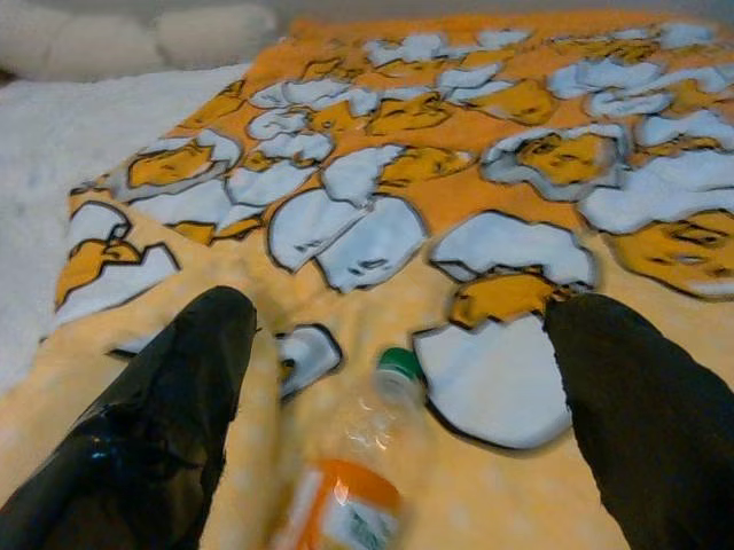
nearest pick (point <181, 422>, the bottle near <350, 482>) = Point <181, 422>
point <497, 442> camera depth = 0.251 m
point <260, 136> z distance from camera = 0.642 m
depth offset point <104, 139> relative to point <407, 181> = 0.241 m
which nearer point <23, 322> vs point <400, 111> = Point <23, 322>
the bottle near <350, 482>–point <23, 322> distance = 0.345 m
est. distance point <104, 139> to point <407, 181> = 0.529 m
